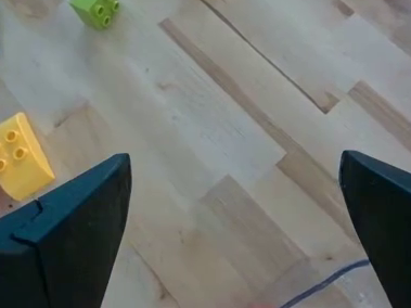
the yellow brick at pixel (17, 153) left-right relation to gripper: Left.
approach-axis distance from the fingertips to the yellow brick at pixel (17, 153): 13.9 centimetres.
